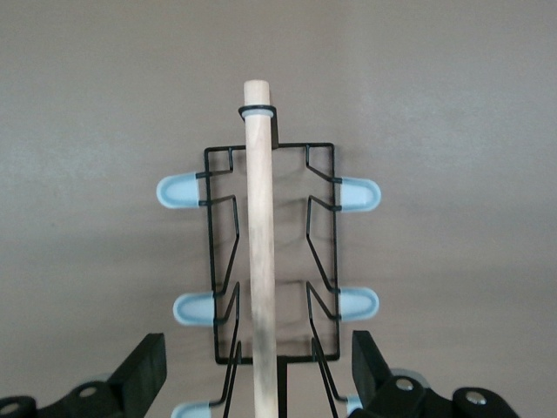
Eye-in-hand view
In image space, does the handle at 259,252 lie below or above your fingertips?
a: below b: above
b
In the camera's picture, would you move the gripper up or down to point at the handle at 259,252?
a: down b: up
b
